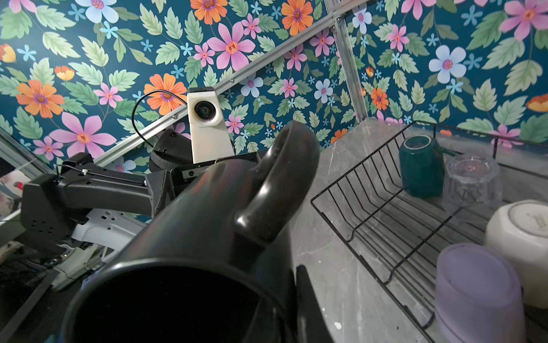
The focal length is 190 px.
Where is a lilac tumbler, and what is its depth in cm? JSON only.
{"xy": [478, 287], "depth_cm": 18.6}
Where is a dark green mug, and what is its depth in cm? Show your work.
Position in the image: (421, 155)
Edge pixels: (418, 135), (425, 197)
Apparent size = sqrt((425 - 418)^2 + (197 - 135)^2) = 62 px
Physical size: about 12.7 cm
Distance = focal length * physical size / apparent size = 190 * 12.7 / 62 = 38.9 cm
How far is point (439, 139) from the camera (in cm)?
55.3
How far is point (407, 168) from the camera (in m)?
0.407
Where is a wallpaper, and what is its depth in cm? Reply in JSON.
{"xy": [451, 61], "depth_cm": 47.4}
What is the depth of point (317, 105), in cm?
81.0
